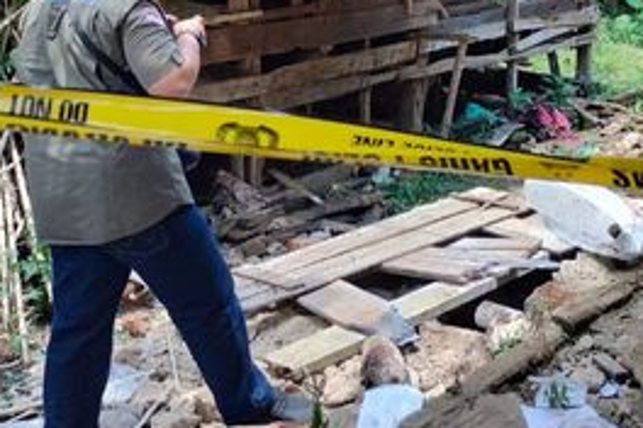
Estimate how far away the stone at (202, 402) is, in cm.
425.4
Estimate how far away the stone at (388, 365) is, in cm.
439.8
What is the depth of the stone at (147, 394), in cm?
451.8
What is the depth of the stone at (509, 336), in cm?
472.3
